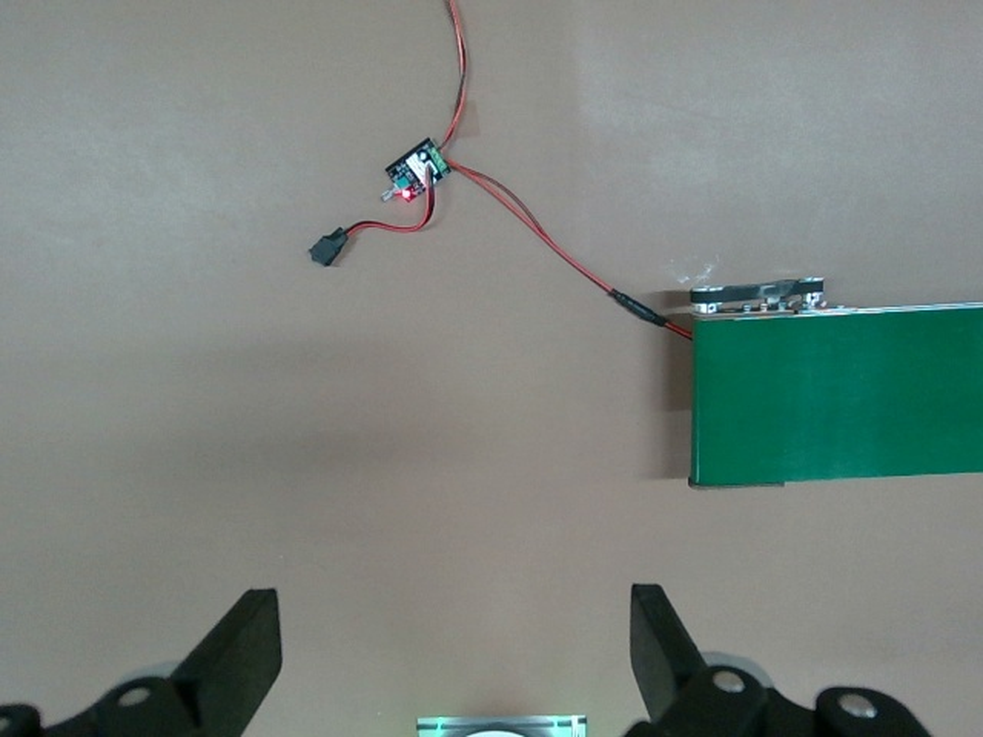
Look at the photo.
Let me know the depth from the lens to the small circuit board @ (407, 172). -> approximately 52.9 centimeters
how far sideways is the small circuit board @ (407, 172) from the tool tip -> left 6.9 centimeters
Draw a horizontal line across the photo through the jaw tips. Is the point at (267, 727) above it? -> no
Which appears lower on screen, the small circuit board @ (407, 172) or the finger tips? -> the finger tips
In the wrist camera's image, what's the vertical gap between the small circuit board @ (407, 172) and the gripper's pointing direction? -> up 21.0 centimeters
